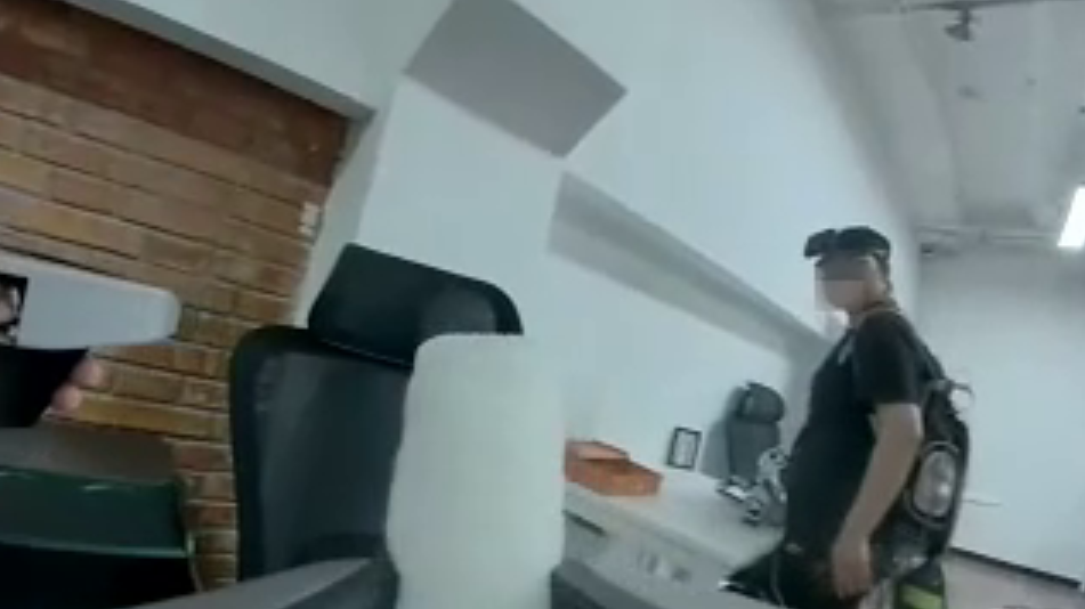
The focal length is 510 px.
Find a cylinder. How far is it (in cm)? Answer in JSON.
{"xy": [477, 542], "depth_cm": 10.2}
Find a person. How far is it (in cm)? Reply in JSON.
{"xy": [871, 439], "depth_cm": 97.5}
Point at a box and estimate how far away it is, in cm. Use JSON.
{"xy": [46, 511], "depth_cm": 37.5}
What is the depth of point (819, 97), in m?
2.125
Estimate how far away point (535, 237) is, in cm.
105.5
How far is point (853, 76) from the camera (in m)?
2.460
